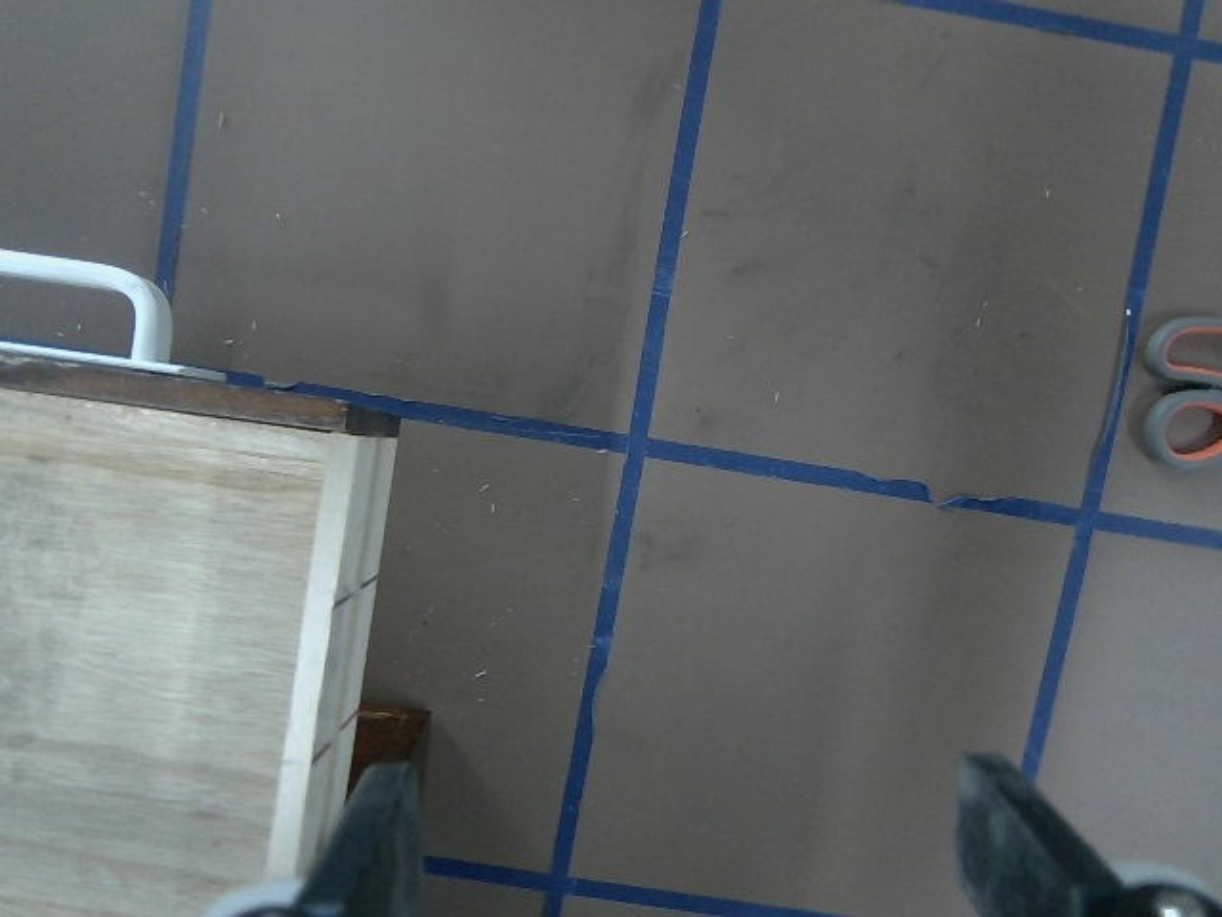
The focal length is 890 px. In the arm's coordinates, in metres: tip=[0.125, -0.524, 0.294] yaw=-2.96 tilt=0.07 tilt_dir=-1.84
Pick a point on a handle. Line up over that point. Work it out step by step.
Handle: at (155, 323)
Going straight down, the gripper lands at: (625, 552)
Offset right in the image ≈ -0.160 m
Offset up in the image ≈ 0.102 m
Image right, in the arm's axes = (cos(yaw), sin(yaw)) = (cos(-2.96), sin(-2.96)) = (-0.984, -0.181)
Image up, in the arm's axes = (-sin(yaw), cos(yaw)) = (0.181, -0.984)
Move = offset right × image right + offset up × image up = -0.160 × (-0.984, -0.181) + 0.102 × (0.181, -0.984) = (0.176, -0.071) m
Goal = tip + move = (0.125, -0.524) + (0.176, -0.071) = (0.301, -0.595) m
Length of the move = √(0.176² + (-0.071)²) = 0.190 m
Lined up already (within 0.02 m)? 0.190 ≥ 0.02, so no
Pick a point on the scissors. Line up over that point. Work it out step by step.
Scissors: at (1177, 453)
Going straight down, the gripper lands at: (625, 552)
Offset right in the image ≈ 0.285 m
Offset up in the image ≈ 0.045 m
Image right, in the arm's axes = (cos(yaw), sin(yaw)) = (cos(-2.96), sin(-2.96)) = (-0.984, -0.181)
Image up, in the arm's axes = (-sin(yaw), cos(yaw)) = (0.181, -0.984)
Move = offset right × image right + offset up × image up = 0.285 × (-0.984, -0.181) + 0.045 × (0.181, -0.984) = (-0.272, -0.096) m
Goal = tip + move = (0.125, -0.524) + (-0.272, -0.096) = (-0.147, -0.620) m
Length of the move = √((-0.272)² + (-0.096)²) = 0.288 m
Lined up already (within 0.02 m)? 0.288 ≥ 0.02, so no
